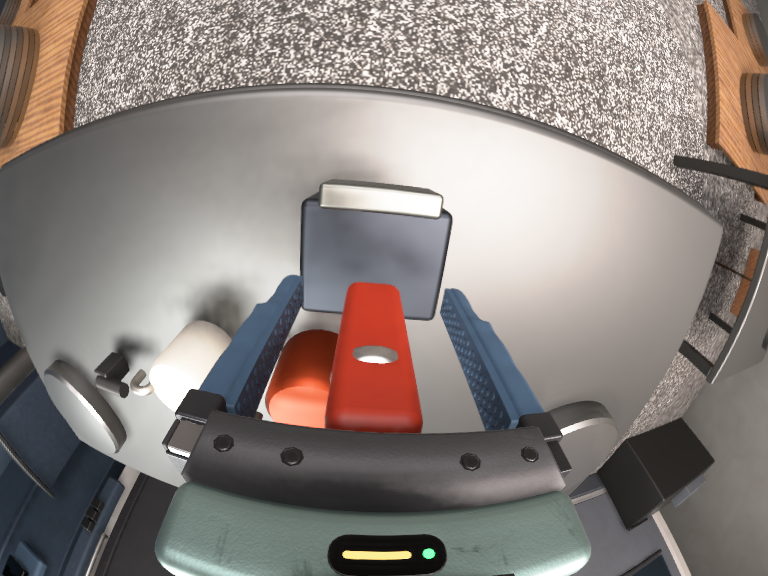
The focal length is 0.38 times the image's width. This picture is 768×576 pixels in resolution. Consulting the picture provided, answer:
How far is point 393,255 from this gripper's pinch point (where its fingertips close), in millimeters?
51

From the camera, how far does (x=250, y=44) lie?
2.492 feet

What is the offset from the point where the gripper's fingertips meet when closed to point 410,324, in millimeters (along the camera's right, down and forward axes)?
(37, 39, 171)

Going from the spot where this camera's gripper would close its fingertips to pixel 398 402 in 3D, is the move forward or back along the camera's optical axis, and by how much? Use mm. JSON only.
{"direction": "back", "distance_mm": 92}

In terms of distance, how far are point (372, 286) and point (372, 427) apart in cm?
8.4

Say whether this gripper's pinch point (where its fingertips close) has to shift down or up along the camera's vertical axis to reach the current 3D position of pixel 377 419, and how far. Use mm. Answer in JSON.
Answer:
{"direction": "down", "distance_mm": 30}

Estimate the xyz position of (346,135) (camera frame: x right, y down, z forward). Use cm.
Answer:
(-3.6, -14.5, 25.2)

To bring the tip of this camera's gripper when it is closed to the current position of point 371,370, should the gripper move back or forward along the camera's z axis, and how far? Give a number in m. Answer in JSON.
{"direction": "back", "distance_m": 0.080}

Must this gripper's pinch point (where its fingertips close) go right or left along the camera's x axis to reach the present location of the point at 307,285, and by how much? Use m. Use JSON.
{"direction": "left", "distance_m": 0.052}

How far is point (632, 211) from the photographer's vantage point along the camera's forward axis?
11.20 inches

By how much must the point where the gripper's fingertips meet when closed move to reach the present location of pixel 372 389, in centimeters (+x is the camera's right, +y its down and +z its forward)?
(0.3, 2.5, -8.8)

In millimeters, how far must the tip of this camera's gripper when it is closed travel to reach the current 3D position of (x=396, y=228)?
58

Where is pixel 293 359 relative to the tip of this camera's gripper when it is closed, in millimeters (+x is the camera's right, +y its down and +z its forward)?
(-88, 70, 120)

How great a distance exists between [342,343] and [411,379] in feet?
0.09

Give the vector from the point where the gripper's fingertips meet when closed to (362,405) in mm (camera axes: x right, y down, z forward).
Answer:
(0, 27, -94)

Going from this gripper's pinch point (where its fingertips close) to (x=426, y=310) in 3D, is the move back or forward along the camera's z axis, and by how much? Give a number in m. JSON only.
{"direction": "forward", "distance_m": 0.061}

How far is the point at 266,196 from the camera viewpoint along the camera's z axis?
27.2 cm

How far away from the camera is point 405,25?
2.514 ft

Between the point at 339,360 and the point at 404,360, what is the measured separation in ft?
0.07

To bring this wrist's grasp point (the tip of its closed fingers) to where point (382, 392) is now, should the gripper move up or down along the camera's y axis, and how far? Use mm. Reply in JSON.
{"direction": "down", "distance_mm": 26}
